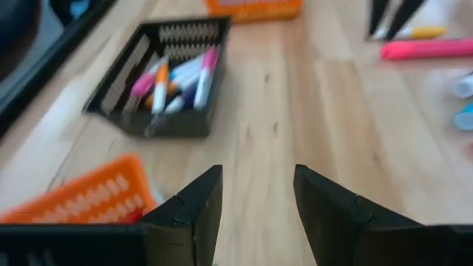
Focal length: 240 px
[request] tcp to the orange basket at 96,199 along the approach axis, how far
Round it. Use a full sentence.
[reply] To be level with the orange basket at 96,199, the gripper must still advance 4 cm.
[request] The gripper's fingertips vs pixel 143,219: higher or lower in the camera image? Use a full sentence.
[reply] In the camera image, the gripper's fingertips appear higher than pixel 143,219.
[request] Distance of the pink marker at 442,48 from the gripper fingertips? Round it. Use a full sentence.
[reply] The Euclidean distance from the gripper fingertips to the pink marker at 442,48 is 29 cm.
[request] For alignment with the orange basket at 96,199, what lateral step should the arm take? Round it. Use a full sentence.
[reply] Centering the tool tip on the orange basket at 96,199 calls for a sideways translation of 11 cm left.
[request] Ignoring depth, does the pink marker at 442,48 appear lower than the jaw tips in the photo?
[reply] No.
